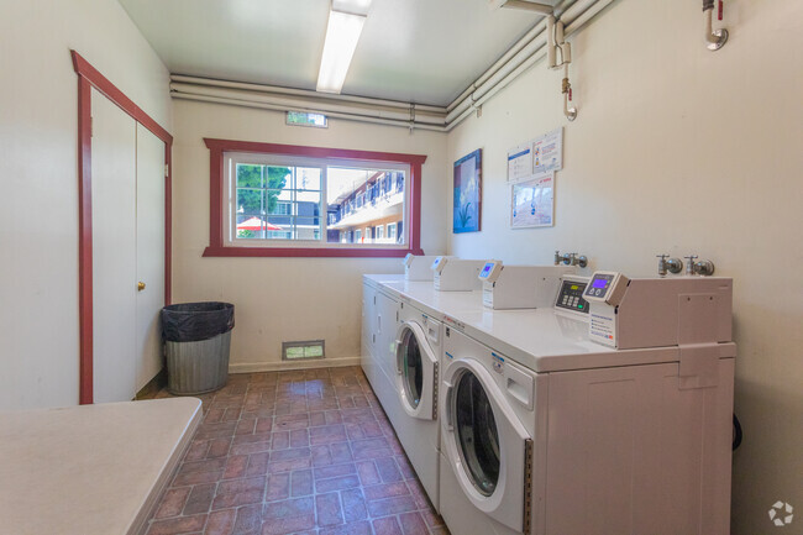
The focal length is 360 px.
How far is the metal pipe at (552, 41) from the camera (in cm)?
204.1
